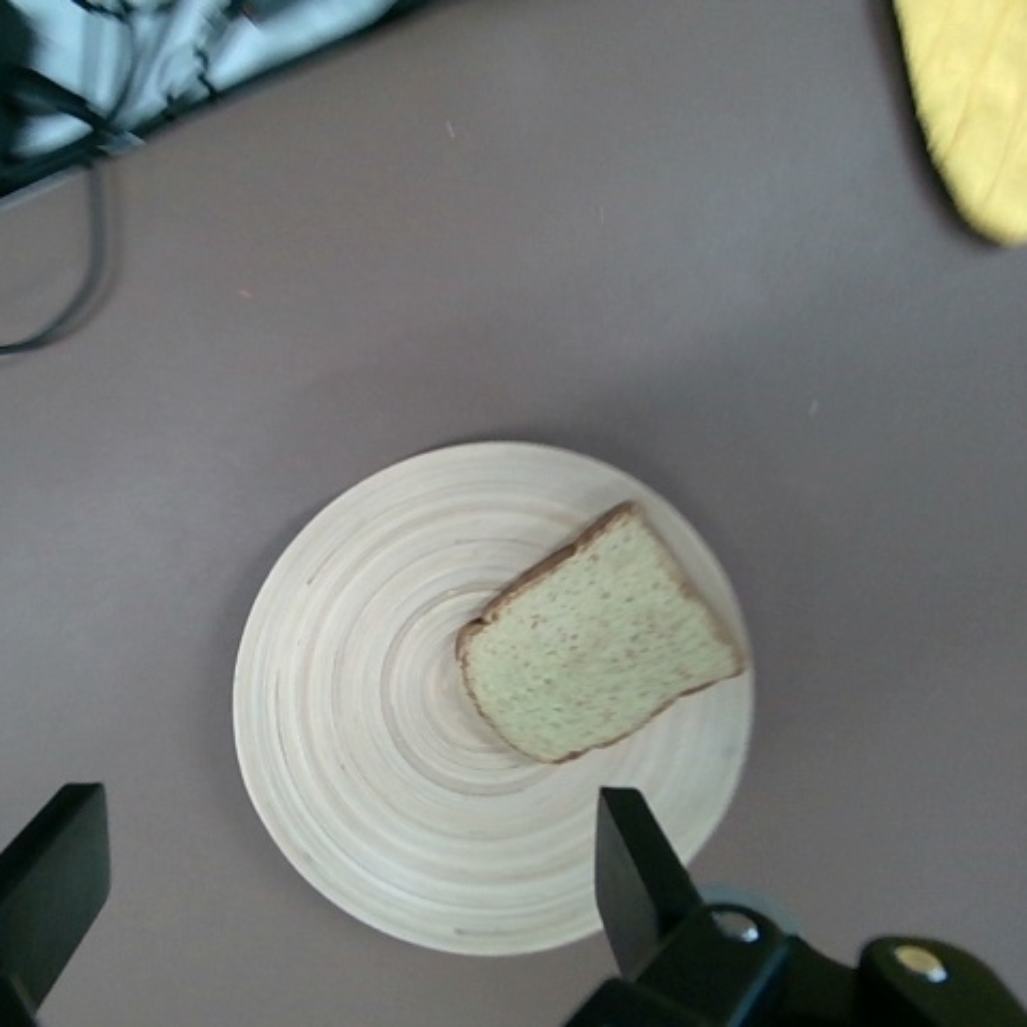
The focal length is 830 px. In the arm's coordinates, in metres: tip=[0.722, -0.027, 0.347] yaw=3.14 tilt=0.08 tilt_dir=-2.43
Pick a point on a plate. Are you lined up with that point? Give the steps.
Plate: pixel (375, 747)
Spot straight below the gripper: (357, 607)
Error right in the image ≈ 0.009 m
Error up in the image ≈ -0.088 m
Image right, in the arm's axes = (cos(yaw), sin(yaw)) = (cos(3.14), sin(3.14)) = (-1.000, 0.002)
Image up, in the arm's axes = (-sin(yaw), cos(yaw)) = (-0.002, -1.000)
Move = error right * image right + error up * image up = 0.009 * (-1.000, 0.002) + (-0.088) * (-0.002, -1.000) = (-0.009, 0.088) m
Target = tip + move = (0.722, -0.027) + (-0.009, 0.088) = (0.713, 0.061) m
Length of the move = sqrt((-0.009)^2 + 0.088^2) = 0.088 m
Lined up (within 0.02 m)? 0.088 >= 0.02, so no
